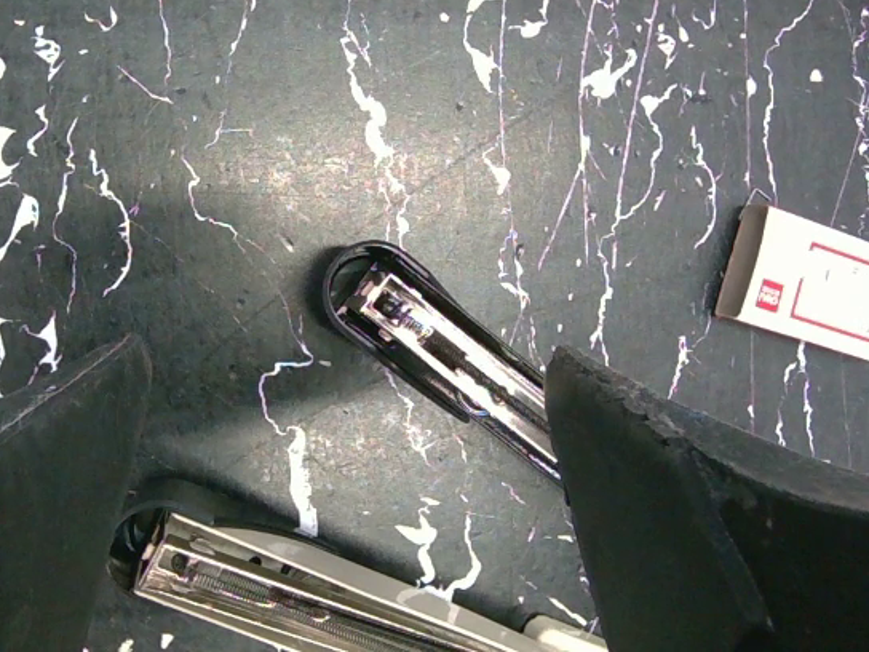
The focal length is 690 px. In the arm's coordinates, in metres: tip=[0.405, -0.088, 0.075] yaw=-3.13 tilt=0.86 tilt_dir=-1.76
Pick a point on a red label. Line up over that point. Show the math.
Red label: pixel (770, 291)
Going straight down, the gripper lands at: (299, 327)
Gap right in the image ~ 0.155 m
Gap up in the image ~ 0.010 m
Image right, in the arm's axes = (cos(yaw), sin(yaw)) = (cos(-3.13), sin(-3.13)) = (-1.000, -0.012)
Image up, in the arm's axes = (-sin(yaw), cos(yaw)) = (0.012, -1.000)
Move = gap right * image right + gap up * image up = 0.155 * (-1.000, -0.012) + 0.010 * (0.012, -1.000) = (-0.155, -0.012) m
Target = tip + move = (0.405, -0.088) + (-0.155, -0.012) = (0.250, -0.100) m
Distance to move = sqrt((-0.155)**2 + (-0.012)**2) = 0.155 m
Lined up already (within 0.02 m)? 0.155 >= 0.02, so no
